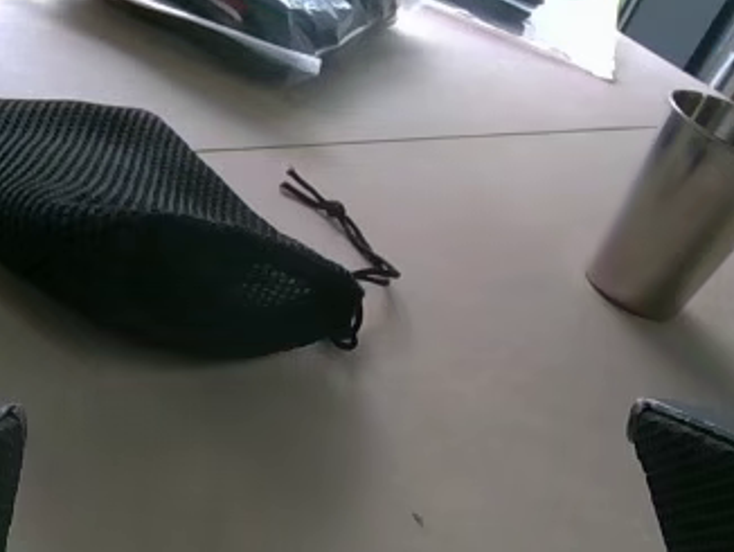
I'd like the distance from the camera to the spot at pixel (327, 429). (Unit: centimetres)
25.2
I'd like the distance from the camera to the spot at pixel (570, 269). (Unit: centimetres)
39.5
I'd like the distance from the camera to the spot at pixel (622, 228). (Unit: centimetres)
37.9
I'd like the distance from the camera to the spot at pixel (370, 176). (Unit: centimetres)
39.5
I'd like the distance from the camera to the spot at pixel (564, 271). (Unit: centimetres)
39.1
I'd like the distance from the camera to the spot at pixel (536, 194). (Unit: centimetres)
44.6
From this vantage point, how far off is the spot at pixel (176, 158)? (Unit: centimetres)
30.2
